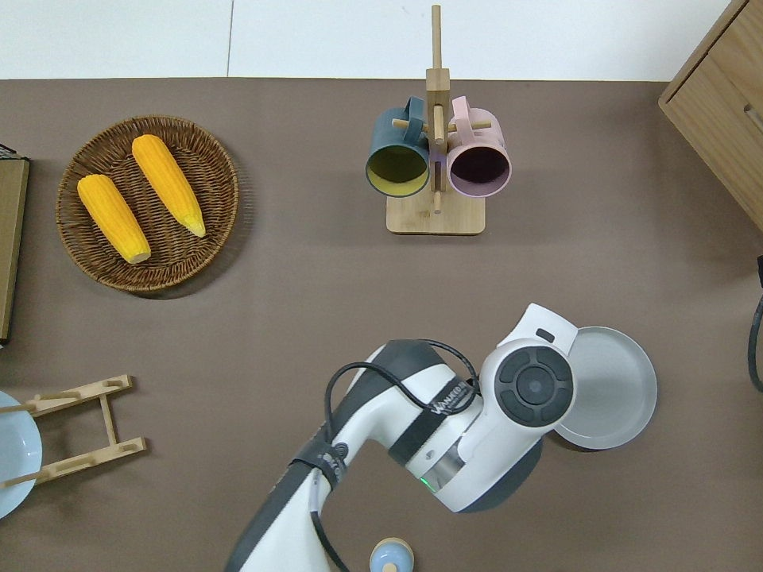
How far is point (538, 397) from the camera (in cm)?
45.6
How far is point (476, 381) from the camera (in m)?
0.756
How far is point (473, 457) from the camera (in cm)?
47.4
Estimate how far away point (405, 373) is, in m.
0.496
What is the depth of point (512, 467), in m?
0.485
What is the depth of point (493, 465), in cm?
47.4
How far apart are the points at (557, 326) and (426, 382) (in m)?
0.187
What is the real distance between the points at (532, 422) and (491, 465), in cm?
5.7
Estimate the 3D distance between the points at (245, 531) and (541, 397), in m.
0.246
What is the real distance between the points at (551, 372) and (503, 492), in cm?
11.9
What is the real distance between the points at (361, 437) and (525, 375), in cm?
15.0
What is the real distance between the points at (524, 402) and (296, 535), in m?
0.199
